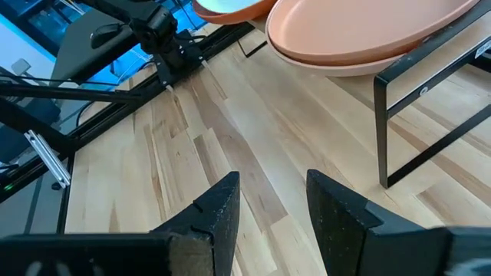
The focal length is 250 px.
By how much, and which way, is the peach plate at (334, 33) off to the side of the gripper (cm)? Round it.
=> Right: 7 cm
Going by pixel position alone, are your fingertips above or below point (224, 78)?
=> Below
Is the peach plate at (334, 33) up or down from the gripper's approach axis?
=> Up
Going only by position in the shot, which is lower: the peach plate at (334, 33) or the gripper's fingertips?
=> The gripper's fingertips
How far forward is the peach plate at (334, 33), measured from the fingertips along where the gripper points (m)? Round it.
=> 0.17 m
